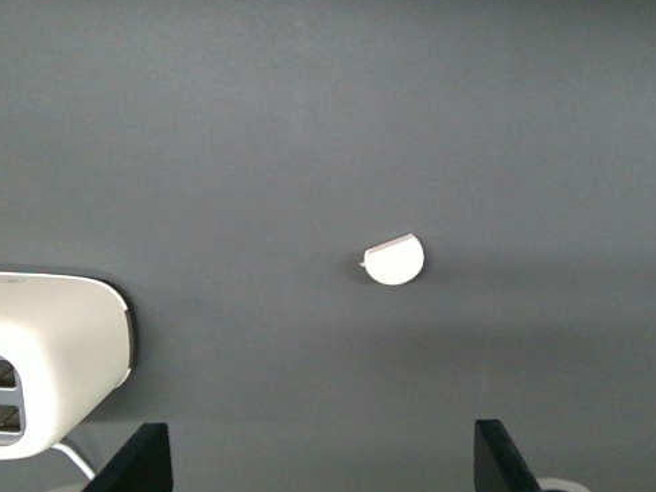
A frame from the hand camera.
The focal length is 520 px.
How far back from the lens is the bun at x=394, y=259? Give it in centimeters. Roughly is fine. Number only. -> 55
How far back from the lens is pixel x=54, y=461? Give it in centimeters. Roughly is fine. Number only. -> 66
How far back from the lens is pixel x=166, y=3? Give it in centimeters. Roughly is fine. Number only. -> 54
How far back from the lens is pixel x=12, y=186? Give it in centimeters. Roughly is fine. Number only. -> 59
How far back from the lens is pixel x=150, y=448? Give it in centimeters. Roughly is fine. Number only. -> 14
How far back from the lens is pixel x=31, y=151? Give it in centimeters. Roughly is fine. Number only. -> 58
